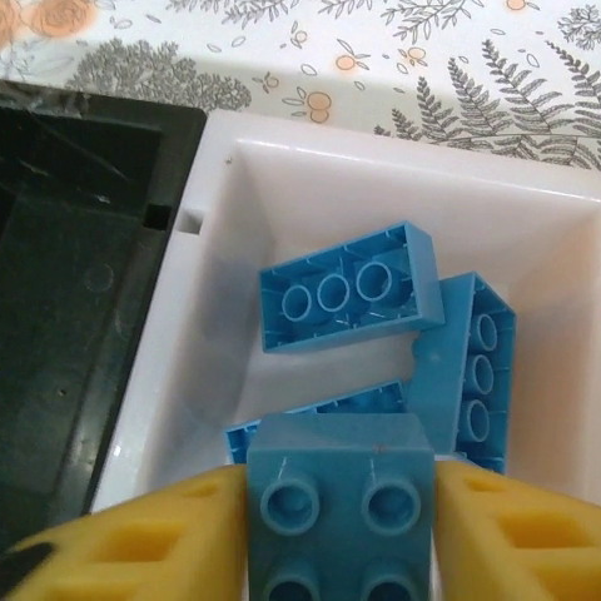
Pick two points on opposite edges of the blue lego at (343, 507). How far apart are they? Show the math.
Real size ≈ 3.1 cm
Edges: (249, 507), (433, 507)
Apparent size = 433 - 249 = 184 px
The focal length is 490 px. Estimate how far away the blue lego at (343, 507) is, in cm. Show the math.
Depth = focal length × real size / apparent size = 490 × 3.1 / 184 = 8.3 cm
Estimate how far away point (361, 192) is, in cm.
14.2
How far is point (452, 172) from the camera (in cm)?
13.0
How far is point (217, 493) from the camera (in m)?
0.078
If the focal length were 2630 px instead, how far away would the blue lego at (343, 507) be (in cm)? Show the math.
Depth = focal length × real size / apparent size = 2630 × 3.1 / 184 = 44.3 cm
